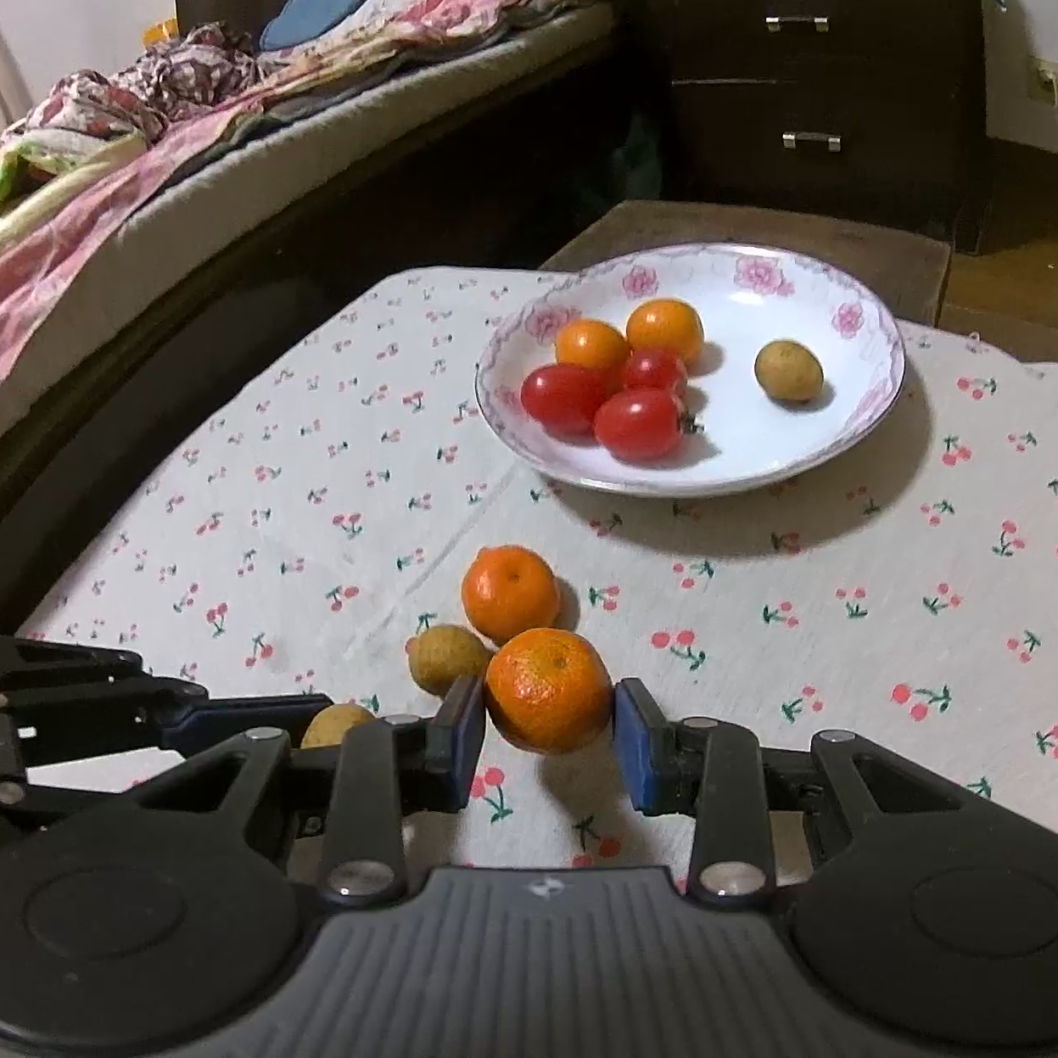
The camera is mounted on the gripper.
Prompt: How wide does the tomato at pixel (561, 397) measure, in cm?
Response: approx. 3.3 centimetres

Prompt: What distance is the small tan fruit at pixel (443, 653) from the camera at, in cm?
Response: approx. 19.6 centimetres

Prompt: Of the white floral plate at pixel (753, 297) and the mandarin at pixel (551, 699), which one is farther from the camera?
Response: the white floral plate

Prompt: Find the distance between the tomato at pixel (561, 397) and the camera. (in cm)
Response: approx. 25.1 centimetres

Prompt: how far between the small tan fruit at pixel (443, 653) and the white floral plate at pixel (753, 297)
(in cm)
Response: approx. 23.6 centimetres

